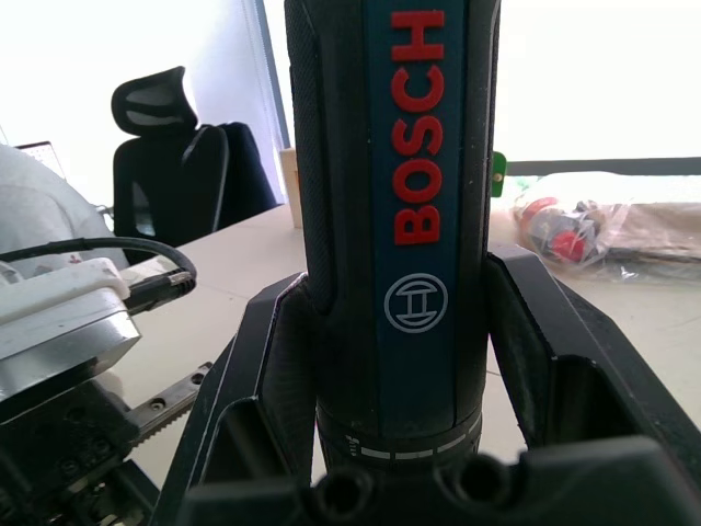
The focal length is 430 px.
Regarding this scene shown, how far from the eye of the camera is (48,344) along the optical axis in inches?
4.18

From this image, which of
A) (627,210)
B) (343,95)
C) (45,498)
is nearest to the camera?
(343,95)

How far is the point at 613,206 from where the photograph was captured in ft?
1.535

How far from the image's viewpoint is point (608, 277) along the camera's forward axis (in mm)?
418

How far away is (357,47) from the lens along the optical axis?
0.062m

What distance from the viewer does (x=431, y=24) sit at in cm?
6.1

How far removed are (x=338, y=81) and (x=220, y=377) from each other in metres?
0.048

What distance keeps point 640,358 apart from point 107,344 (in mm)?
120

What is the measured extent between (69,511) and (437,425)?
121 millimetres

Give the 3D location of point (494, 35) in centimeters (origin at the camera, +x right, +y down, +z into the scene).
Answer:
(2.2, -3.5, 6.6)

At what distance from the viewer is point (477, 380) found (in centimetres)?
8.8

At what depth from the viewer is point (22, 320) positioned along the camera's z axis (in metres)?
0.107

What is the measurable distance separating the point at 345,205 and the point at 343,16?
28 millimetres

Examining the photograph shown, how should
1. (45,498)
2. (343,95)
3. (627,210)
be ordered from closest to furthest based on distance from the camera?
(343,95) → (45,498) → (627,210)

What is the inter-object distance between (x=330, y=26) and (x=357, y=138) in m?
0.016

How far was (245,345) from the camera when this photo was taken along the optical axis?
6.9 cm

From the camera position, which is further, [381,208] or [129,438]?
[129,438]

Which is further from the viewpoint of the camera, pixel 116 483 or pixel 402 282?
pixel 116 483

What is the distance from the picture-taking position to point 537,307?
6.5 cm

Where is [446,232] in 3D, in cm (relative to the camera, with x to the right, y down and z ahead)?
(1.6, -0.5, 7.1)

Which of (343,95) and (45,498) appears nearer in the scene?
(343,95)

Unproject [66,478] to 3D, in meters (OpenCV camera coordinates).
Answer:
(-0.086, 0.066, 0.127)
